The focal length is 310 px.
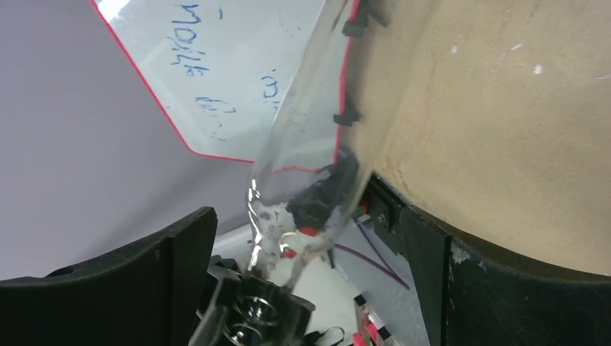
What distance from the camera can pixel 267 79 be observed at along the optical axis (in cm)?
41.8

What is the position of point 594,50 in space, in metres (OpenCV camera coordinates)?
(0.164, -0.074, 0.179)

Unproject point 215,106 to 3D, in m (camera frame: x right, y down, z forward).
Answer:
(-0.150, -0.112, 0.485)

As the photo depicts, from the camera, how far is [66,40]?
49.7 centimetres

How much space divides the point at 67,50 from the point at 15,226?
37.5 centimetres

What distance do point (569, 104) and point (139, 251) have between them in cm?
25.6

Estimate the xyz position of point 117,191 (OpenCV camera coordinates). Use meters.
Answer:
(-0.424, 0.029, 0.677)

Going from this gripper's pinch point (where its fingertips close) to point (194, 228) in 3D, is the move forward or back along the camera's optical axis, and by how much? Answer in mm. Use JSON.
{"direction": "back", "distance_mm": 30}

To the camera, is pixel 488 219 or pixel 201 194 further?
pixel 201 194

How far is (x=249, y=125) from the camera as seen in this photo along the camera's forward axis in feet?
1.695

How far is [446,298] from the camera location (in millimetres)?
100

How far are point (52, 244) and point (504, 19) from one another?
2.859 feet

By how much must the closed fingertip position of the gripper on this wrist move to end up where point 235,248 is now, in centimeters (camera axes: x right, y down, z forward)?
(-13.2, 10.8, 40.1)

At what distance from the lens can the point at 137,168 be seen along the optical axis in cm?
67.2

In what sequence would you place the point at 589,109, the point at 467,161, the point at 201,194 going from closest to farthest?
the point at 589,109 < the point at 467,161 < the point at 201,194

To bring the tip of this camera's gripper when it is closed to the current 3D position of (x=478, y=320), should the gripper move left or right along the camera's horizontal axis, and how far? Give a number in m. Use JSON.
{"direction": "right", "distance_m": 0.045}

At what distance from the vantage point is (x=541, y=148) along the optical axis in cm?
23.3

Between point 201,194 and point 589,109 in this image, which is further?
point 201,194

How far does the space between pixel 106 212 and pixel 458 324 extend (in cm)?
78.3

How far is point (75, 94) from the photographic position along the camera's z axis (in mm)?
543

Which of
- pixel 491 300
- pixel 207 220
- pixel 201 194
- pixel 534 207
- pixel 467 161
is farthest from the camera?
pixel 201 194

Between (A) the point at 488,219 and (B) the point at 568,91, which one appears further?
(A) the point at 488,219

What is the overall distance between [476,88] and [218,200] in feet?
2.265

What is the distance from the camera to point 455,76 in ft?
0.904

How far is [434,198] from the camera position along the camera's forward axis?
386 mm

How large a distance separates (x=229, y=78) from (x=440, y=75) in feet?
0.898

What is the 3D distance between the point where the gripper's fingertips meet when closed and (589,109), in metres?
0.191
